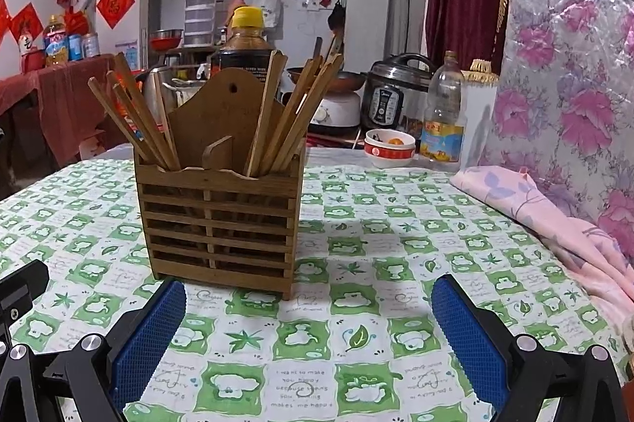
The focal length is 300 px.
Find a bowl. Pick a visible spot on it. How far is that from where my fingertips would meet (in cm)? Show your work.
Where the fingertips would meet: at (311, 276), depth ≈ 12.9 cm
Bowl: at (385, 155), depth ≈ 63.2 cm
Forward = object depth − fingertip depth = 63.2 − 12.9 = 50.3 cm
Right of the fingertips ≈ 16.3 cm
Down from the fingertips ≈ -11.9 cm
Total distance = √(forward² + right² + down²) = √(50.3² + 16.3² + (-11.9)²) = 54.2 cm
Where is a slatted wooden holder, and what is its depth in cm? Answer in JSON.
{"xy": [247, 217], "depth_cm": 24.1}
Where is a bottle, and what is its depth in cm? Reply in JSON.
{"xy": [443, 120], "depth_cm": 65.3}
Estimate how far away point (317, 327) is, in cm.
23.0
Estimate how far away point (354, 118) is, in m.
0.899
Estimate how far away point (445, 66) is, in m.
0.623
